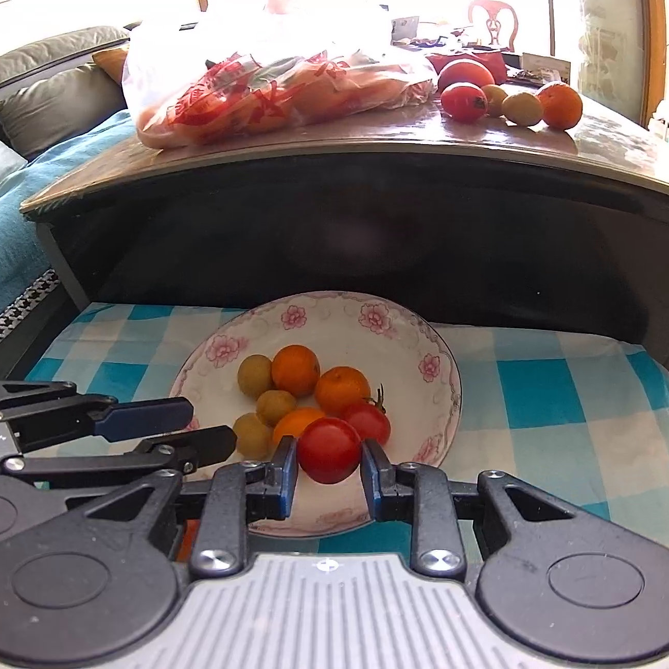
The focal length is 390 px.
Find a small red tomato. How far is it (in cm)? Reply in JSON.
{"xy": [330, 442], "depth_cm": 13.7}
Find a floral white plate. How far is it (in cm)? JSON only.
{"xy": [367, 333], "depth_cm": 27.8}
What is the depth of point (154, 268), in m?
0.325
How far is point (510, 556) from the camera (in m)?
0.054
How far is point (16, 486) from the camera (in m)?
0.087
